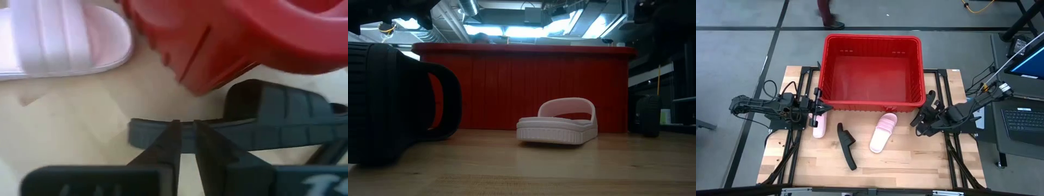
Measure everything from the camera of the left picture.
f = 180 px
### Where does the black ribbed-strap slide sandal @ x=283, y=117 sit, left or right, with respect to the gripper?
right

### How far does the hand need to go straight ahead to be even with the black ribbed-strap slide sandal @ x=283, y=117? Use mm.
54

